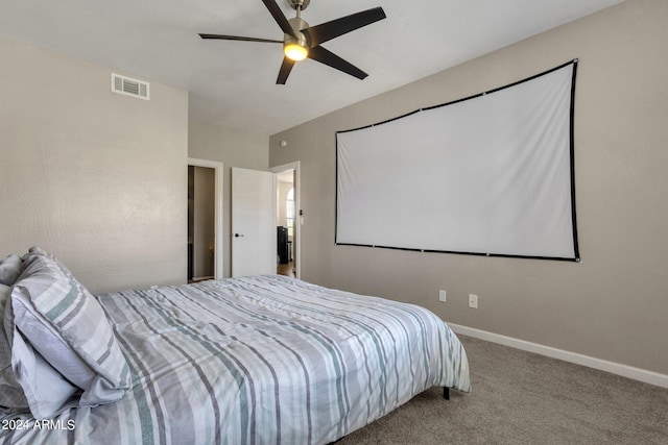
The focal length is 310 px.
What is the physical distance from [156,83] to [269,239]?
2.74 m

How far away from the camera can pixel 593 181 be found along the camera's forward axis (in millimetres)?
2314

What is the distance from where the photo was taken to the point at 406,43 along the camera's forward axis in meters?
2.70

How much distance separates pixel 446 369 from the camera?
1755mm

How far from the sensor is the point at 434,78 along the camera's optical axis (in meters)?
3.24

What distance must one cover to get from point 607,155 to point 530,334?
1.49m

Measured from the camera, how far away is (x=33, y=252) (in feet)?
5.91

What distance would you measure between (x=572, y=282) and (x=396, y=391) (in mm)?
1799

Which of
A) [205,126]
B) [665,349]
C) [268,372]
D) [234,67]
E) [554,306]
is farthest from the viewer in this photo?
[205,126]

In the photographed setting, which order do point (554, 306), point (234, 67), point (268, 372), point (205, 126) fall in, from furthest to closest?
point (205, 126) > point (234, 67) > point (554, 306) > point (268, 372)

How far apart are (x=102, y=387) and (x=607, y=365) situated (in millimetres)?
2989

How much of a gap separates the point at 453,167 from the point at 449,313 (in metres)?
1.45

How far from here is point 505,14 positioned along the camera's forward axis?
2336 millimetres

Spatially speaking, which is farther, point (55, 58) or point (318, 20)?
point (55, 58)

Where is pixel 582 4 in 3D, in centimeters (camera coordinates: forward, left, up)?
(224, -177, 155)

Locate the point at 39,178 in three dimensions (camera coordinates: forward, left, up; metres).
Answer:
(2.80, 2.63, 0.39)

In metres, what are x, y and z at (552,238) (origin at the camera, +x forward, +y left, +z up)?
(2.48, -1.73, -0.12)

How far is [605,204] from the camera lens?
2266 millimetres

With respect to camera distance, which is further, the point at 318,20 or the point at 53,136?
the point at 53,136

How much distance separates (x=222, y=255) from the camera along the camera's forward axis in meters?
4.88

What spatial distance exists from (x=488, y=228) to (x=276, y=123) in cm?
345

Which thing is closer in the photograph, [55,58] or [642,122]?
[642,122]

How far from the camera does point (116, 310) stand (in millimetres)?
1796
